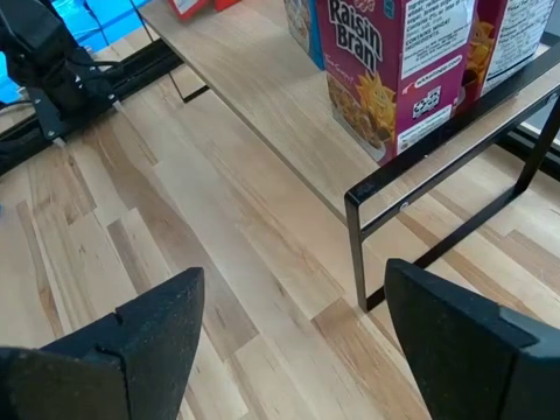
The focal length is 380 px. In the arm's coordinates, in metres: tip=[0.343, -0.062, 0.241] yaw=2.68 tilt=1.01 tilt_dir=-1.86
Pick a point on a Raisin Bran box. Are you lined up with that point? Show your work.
Raisin Bran box: pixel (394, 41)
Spot straight below the gripper: (353, 408)
Offset right in the image ~ 0.049 m
Offset up in the image ~ 0.102 m
Image right, in the arm's axes = (cos(yaw), sin(yaw)) = (cos(2.68), sin(2.68)) = (-0.895, 0.445)
Image up, in the arm's axes = (-sin(yaw), cos(yaw)) = (-0.445, -0.895)
Move = offset right * image right + offset up * image up = 0.049 * (-0.895, 0.445) + 0.102 * (-0.445, -0.895) = (-0.089, -0.069) m
Target = tip + move = (0.343, -0.062) + (-0.089, -0.069) = (0.254, -0.131) m
Length of the move = sqrt((-0.089)**2 + (-0.069)**2) = 0.113 m
Lined up (within 0.02 m)? 0.113 >= 0.02, so no
